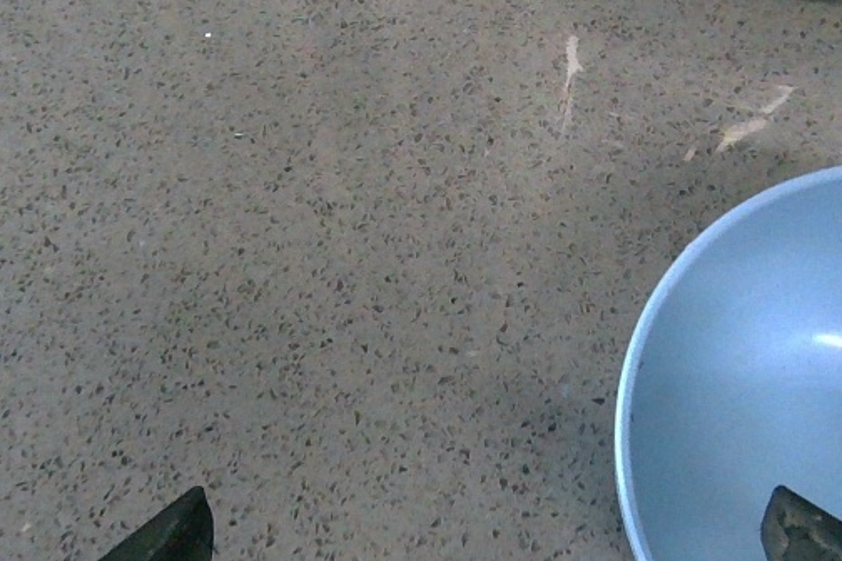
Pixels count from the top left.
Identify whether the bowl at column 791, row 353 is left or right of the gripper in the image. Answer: Right
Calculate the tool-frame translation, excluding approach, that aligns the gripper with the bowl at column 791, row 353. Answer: 3.8 inches right, 0.8 inches down
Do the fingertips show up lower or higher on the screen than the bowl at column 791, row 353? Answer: Lower
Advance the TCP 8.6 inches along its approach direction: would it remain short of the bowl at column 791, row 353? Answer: No
